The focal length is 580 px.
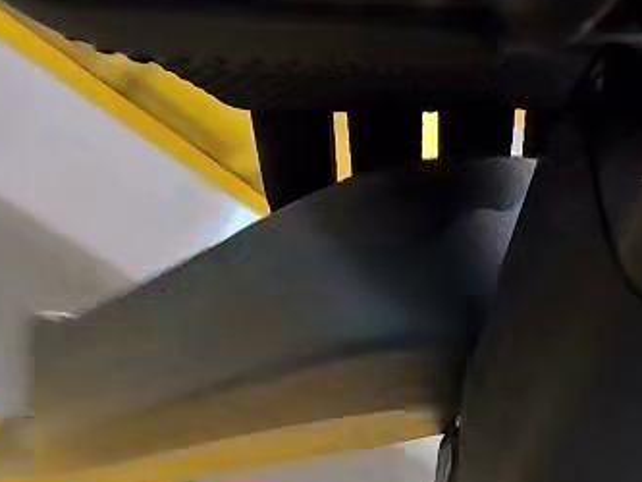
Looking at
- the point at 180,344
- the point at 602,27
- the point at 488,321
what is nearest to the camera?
the point at 602,27

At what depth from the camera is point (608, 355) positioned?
5.8 cm

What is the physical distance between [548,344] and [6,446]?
107 mm

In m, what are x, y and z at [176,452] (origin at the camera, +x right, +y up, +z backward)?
(-0.023, -0.035, -0.104)

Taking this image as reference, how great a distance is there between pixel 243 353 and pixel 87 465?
0.039 metres

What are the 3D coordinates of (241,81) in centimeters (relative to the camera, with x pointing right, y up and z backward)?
(-1.1, 2.2, -8.5)

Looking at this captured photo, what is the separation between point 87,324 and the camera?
125 mm

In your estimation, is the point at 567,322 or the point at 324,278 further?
the point at 324,278

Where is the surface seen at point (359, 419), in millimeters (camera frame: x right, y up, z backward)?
(6, -28, -92)

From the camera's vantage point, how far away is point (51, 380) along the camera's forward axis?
0.408ft

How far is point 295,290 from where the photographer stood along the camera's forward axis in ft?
0.322

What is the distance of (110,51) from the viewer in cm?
6.8

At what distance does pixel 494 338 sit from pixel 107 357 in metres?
0.075

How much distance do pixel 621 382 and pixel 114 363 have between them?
90 mm

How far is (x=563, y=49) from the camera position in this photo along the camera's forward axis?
57mm

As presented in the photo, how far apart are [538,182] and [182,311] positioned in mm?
71

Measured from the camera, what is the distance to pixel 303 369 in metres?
0.091

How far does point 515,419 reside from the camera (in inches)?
2.79

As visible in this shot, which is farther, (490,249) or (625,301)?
(490,249)

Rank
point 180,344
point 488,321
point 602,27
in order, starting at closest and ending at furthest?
point 602,27 < point 488,321 < point 180,344

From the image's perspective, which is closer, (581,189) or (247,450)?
(581,189)

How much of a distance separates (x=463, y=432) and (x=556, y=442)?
0.019m

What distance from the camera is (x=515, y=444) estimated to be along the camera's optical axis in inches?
2.85
